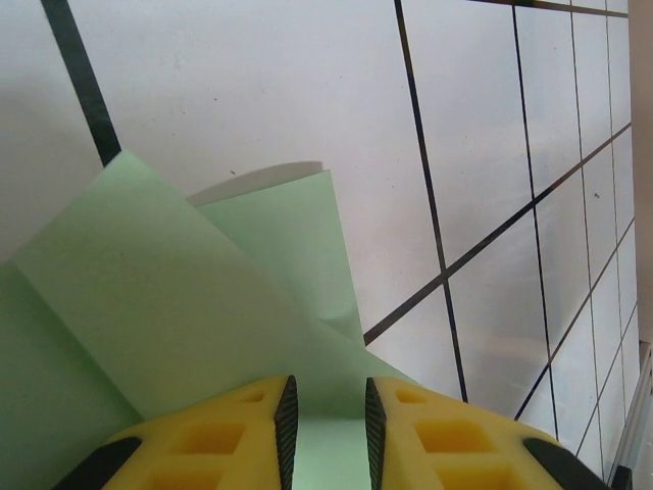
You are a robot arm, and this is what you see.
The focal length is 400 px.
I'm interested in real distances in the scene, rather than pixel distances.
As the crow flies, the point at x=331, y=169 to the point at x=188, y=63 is 4.4 cm.
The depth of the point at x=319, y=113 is 10.6 cm.
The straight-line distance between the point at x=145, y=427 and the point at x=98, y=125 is 5.2 cm.
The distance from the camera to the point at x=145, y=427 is 6.7 cm.
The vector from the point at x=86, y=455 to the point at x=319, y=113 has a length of 9.0 cm.
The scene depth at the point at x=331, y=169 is 11.0 cm.
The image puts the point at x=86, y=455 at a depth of 6.9 cm.
